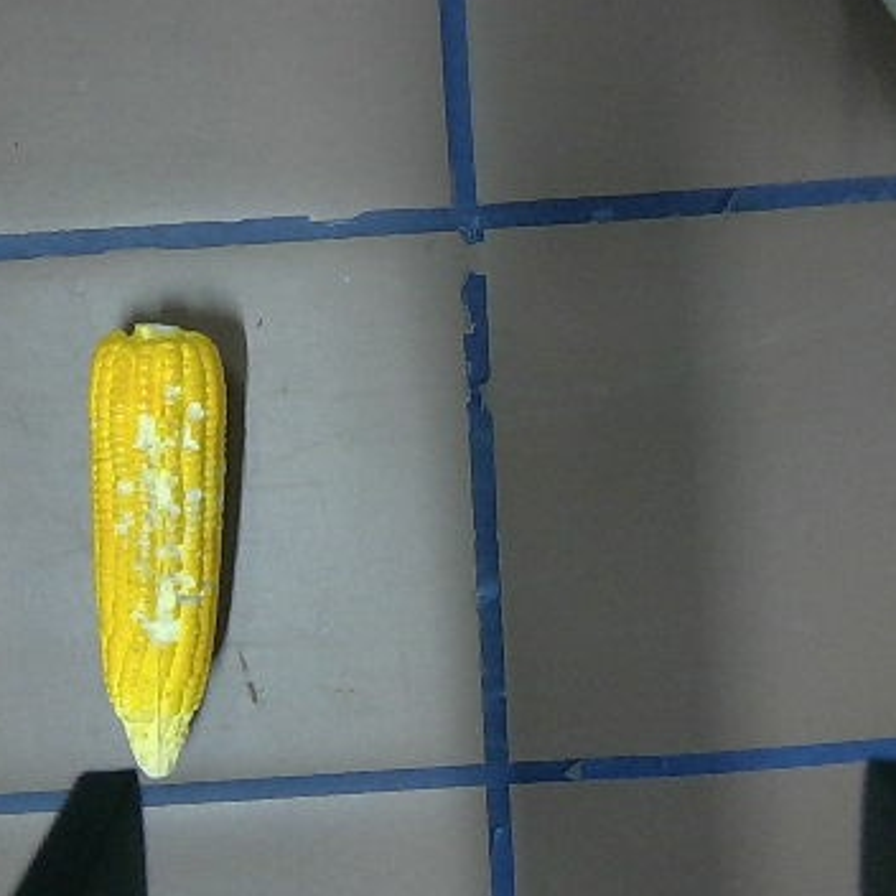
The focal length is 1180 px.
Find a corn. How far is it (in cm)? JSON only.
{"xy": [159, 378], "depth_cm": 43.5}
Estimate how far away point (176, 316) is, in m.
0.47
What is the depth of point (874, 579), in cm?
49.6
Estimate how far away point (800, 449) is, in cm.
48.5
